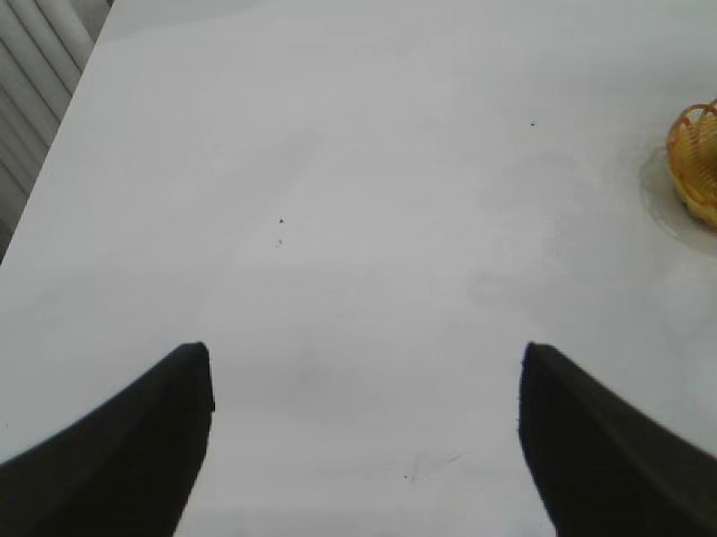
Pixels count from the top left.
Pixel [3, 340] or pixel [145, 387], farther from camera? Looks like pixel [3, 340].
